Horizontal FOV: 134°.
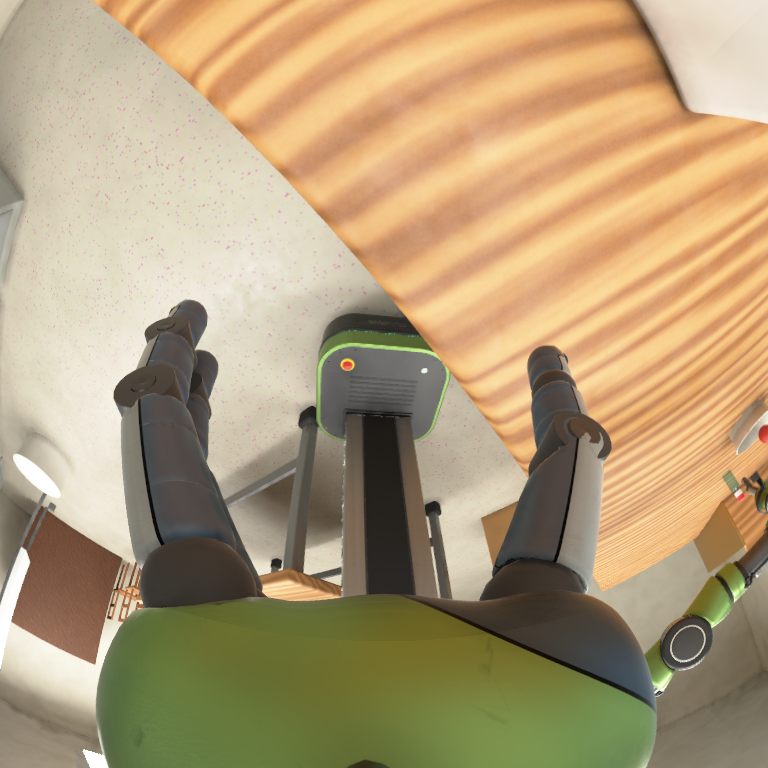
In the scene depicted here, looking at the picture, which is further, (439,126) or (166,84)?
(166,84)

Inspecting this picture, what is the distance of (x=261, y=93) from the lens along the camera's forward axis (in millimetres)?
149

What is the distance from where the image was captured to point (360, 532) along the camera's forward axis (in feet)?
2.777

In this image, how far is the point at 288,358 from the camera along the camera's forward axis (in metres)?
1.377

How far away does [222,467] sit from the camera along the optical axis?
1.831 meters

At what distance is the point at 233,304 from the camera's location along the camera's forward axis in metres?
1.200

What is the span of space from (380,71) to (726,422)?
33.39 inches

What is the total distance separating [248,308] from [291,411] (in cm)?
56.8

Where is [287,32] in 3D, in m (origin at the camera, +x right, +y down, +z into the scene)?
(-0.065, -0.236, 0.121)

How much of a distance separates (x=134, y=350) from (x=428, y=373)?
4.574 feet

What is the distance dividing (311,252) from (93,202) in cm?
101.8

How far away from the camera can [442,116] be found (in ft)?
0.556

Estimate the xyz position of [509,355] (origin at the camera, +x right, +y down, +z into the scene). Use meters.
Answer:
(0.120, -0.027, 0.297)

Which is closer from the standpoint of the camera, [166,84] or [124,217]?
[166,84]

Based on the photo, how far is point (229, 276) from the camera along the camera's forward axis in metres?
1.125

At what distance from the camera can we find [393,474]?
1.027 meters

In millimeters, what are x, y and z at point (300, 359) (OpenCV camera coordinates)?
(-361, -106, 1385)

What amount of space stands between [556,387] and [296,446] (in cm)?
174.6

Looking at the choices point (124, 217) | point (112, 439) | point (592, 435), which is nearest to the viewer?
point (592, 435)

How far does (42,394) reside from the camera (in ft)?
4.543

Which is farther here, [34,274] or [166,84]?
[34,274]

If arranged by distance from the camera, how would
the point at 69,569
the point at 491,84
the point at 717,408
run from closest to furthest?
the point at 491,84 → the point at 717,408 → the point at 69,569

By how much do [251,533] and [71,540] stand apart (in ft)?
10.837
